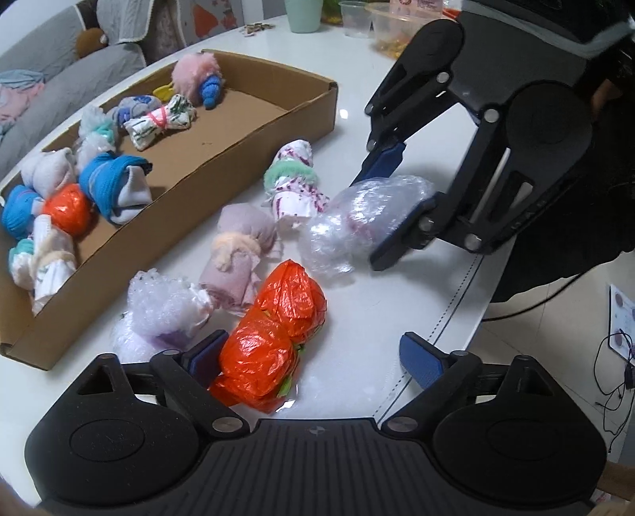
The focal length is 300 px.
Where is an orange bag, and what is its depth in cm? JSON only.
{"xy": [258, 359], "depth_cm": 11.1}
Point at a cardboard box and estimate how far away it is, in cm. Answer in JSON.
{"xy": [272, 104], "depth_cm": 25.5}
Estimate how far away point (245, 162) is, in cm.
18.1
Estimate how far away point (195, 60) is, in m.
0.230
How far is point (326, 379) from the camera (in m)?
0.138
